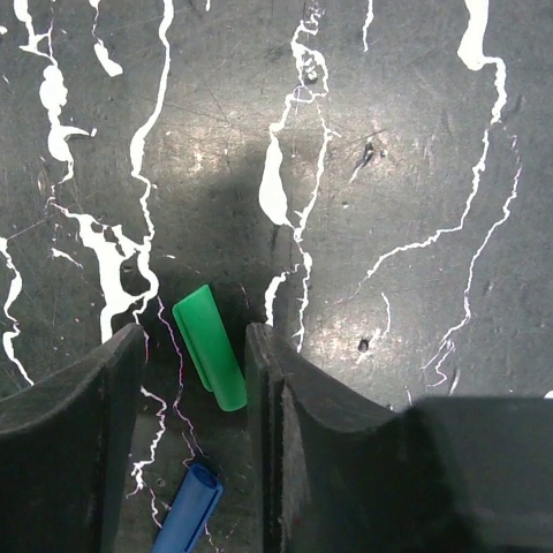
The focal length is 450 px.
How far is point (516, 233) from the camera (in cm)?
14.2
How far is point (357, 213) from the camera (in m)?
0.143
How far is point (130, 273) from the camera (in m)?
0.150
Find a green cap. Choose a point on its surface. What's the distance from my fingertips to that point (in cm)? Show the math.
Where the fingertips would meet: at (193, 331), depth ≈ 14.9 cm
Green cap: at (196, 313), depth ≈ 14.2 cm
Ahead = object depth - fingertip depth = 14.2 - 14.9 = -0.7 cm
Right of the fingertips ≈ 0.1 cm
Down from the fingertips ≈ -0.6 cm
Distance = √(ahead² + right² + down²) = √((-0.7)² + 0.1² + (-0.6)²) = 0.9 cm
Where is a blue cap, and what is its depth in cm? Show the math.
Pixel: (201, 490)
Edges: (171, 506), (207, 522)
Span in pixels = √((207 - 171)² + (522 - 506)²) = 39 px
Real span ≈ 1.4 cm
Distance = focal length · real span / span in pixels = 450 · 1.4 / 39 = 16.2 cm
